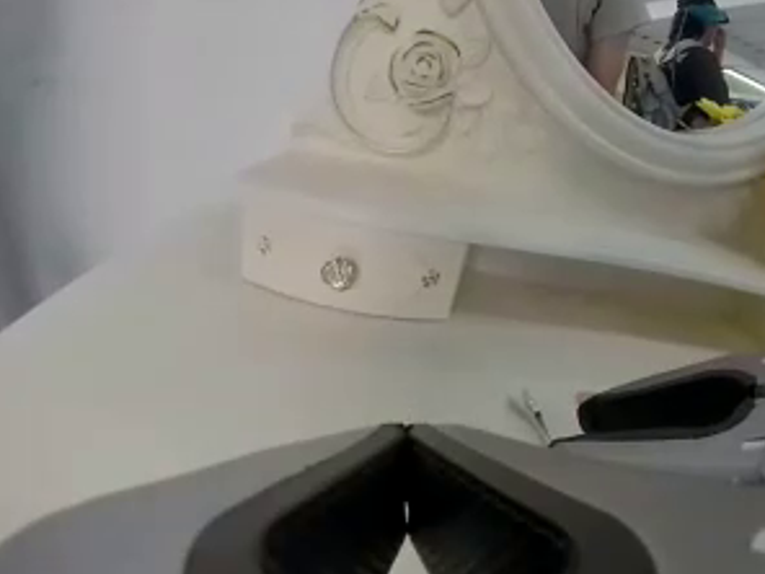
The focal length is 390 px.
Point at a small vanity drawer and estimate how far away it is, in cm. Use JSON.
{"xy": [314, 259], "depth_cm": 27.7}
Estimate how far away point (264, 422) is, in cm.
18.9
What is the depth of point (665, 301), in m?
0.387
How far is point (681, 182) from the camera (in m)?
0.345
